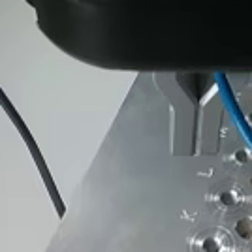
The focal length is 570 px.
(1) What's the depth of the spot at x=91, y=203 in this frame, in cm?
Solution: 22.8 cm
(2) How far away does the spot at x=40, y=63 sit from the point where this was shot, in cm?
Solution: 133.5 cm
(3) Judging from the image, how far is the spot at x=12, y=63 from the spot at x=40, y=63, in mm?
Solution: 74 mm
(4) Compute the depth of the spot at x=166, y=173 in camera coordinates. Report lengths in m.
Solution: 0.227 m
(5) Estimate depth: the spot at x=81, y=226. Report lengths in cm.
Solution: 22.2 cm
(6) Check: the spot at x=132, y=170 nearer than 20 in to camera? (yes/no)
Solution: yes
